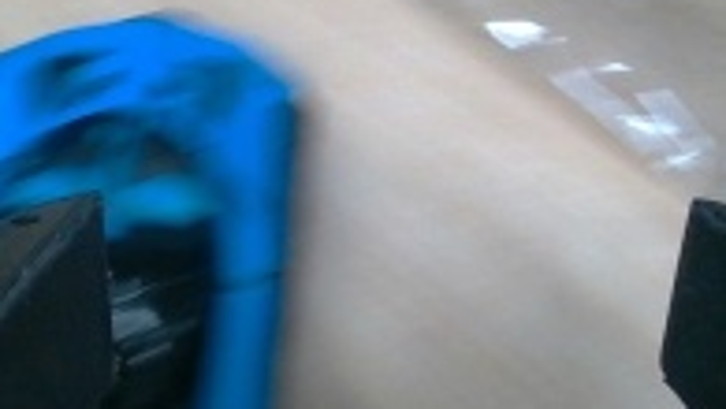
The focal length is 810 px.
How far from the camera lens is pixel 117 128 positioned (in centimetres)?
13.7

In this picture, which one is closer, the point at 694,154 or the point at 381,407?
the point at 381,407

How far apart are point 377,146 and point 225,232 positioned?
0.170ft

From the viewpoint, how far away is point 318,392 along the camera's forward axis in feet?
0.48

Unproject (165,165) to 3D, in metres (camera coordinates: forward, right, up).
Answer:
(0.136, -0.034, 0.007)

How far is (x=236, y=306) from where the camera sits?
131 mm

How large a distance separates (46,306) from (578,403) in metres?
0.10

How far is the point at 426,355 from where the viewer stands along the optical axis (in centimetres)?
15.3

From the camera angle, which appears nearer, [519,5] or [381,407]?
[381,407]

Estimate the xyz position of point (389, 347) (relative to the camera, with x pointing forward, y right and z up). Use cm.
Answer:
(15.3, 0.5, -2.7)

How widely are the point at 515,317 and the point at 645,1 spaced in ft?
0.31

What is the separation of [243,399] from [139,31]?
0.07m

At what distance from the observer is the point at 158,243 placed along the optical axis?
0.429 ft

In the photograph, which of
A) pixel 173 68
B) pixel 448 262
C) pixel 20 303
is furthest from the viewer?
pixel 448 262

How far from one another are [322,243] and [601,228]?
0.06 m

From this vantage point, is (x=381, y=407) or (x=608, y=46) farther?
(x=608, y=46)

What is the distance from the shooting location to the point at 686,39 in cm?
19.8

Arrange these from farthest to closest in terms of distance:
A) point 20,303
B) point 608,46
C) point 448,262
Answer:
point 608,46, point 448,262, point 20,303

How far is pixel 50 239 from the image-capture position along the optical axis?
8.1 cm

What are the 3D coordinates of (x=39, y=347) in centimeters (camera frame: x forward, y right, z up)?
(7.6, -3.1, -1.4)

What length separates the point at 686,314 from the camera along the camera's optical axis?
10.0 centimetres

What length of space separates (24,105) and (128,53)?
2.0cm

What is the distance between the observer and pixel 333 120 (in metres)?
0.18
